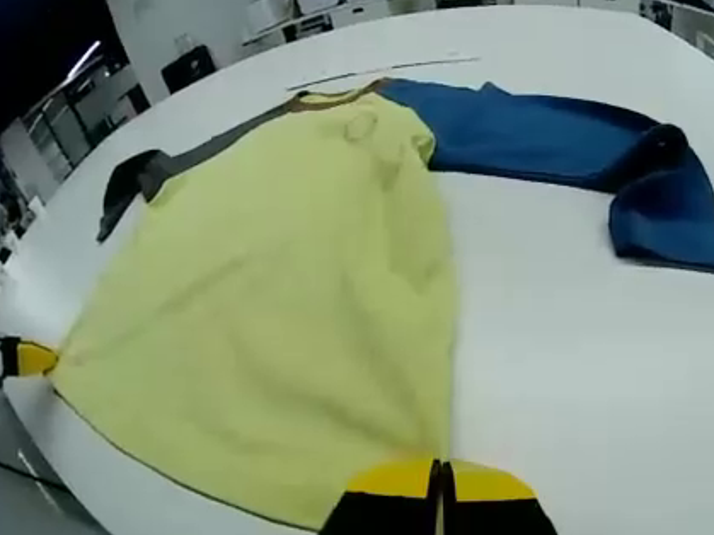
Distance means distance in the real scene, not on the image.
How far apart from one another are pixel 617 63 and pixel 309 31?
3.805 metres

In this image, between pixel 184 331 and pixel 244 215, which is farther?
pixel 244 215

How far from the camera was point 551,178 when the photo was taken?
0.656 feet

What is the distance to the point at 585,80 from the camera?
0.298 m

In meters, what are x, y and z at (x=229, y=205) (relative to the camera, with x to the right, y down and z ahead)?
(-0.114, -0.055, 0.299)

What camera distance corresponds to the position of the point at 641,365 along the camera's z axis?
0.109m

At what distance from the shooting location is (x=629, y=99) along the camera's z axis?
0.253 metres

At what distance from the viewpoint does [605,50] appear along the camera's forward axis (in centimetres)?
36.9

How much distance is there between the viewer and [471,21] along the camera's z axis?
0.613 meters

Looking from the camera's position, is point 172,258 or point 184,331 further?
point 172,258

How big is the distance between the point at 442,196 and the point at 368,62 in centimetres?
40.8

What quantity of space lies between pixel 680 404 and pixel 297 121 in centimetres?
40.9

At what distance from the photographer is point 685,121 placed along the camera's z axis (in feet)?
0.684

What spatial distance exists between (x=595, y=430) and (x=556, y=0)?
2.330 metres

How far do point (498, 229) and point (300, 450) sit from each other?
0.151 meters

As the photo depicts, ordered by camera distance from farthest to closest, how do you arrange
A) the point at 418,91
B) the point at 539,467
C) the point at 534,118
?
the point at 418,91, the point at 534,118, the point at 539,467

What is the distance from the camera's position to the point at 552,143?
0.223 m

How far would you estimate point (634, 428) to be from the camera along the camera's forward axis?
3.72 inches

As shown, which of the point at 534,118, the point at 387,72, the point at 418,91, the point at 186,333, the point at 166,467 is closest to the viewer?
the point at 166,467

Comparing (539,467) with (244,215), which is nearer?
(539,467)

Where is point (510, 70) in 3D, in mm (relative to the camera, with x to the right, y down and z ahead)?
(168, -239, 352)

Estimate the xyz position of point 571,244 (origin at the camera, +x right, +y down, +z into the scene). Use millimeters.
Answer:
(110, -14, 163)

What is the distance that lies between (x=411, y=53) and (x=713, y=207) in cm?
48.2
